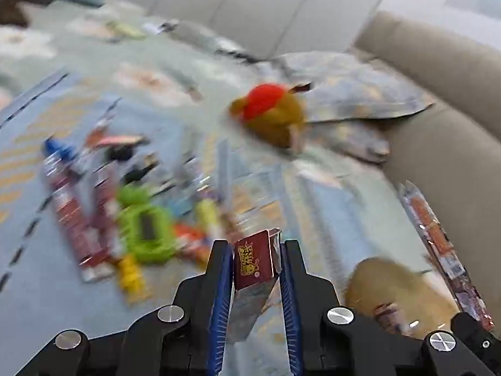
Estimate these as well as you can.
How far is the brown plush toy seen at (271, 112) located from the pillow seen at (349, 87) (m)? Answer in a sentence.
The estimated distance from the pillow seen at (349, 87) to the brown plush toy seen at (271, 112) is 0.432m.
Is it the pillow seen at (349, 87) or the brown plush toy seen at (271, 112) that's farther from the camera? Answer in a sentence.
In this photo, of the pillow seen at (349, 87) and the brown plush toy seen at (271, 112), the more distant one is the pillow.
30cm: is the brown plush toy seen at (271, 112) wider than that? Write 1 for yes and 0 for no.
0
